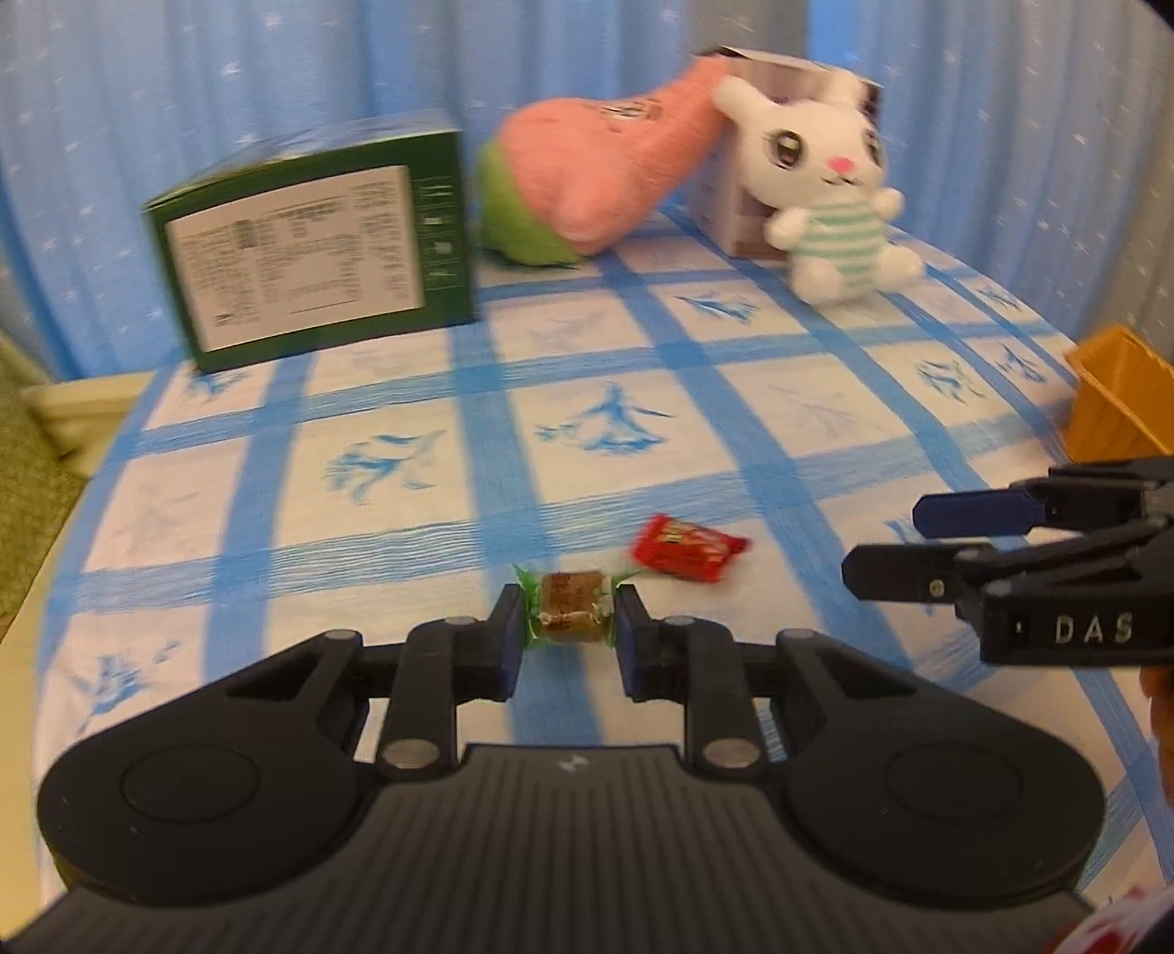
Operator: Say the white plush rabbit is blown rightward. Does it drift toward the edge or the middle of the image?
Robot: the edge
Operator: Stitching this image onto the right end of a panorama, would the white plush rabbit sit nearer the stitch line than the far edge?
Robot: no
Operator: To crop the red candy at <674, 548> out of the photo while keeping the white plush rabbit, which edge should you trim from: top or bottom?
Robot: bottom
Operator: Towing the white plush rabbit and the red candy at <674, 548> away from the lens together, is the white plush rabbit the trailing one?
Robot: no
